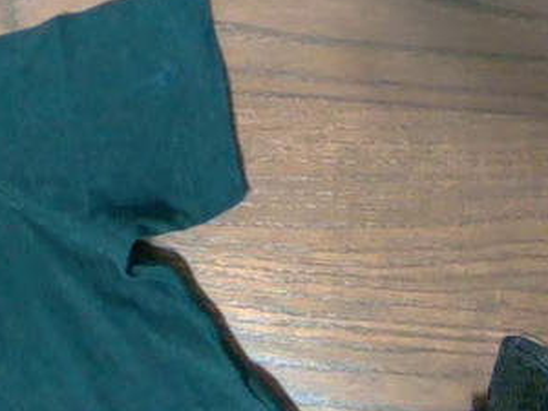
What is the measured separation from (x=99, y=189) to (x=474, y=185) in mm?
189

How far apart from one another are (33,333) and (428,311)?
0.660 ft

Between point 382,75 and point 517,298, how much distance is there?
0.12 meters

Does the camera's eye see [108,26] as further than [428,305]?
Yes

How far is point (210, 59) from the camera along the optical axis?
1.026ft

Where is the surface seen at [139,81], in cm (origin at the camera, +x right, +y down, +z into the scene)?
(-7.4, -6.8, 31.6)

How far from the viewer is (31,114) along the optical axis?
32.0 cm

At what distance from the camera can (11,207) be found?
1.037 ft

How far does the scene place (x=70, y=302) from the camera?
0.31 m

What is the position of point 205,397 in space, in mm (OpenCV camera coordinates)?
(-35, 95, 297)

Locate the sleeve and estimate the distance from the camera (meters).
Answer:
[108, 101], 0.317 meters

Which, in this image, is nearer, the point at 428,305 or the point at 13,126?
the point at 428,305

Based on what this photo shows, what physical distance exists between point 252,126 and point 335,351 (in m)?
0.12

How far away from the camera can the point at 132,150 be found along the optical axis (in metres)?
0.31

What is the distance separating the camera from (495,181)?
29.4 centimetres

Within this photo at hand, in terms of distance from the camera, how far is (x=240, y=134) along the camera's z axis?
0.31 m

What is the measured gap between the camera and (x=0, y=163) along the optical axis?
31.9cm
